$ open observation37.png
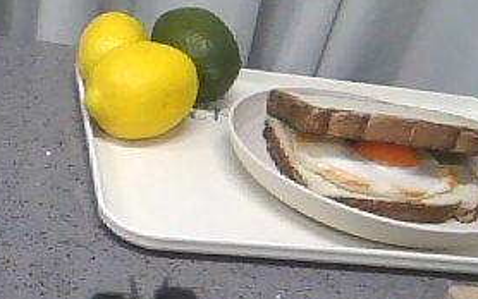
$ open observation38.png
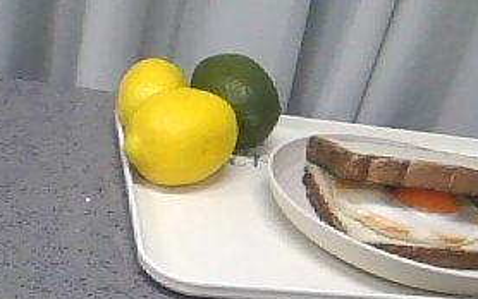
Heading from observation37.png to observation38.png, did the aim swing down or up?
up
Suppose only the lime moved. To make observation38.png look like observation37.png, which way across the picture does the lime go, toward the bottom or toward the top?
toward the top
